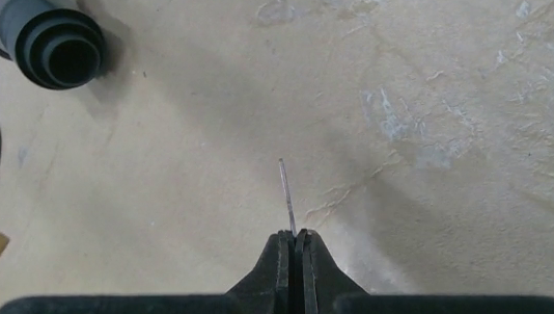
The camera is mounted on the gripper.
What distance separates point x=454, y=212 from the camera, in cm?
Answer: Approx. 14.9 cm
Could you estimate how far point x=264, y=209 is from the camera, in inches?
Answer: Approx. 8.0 in
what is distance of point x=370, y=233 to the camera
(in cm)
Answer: Approx. 16.9 cm
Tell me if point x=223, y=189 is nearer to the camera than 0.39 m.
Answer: Yes
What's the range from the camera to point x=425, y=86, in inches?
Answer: Approx. 6.3 in
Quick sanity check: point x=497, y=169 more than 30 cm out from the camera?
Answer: No
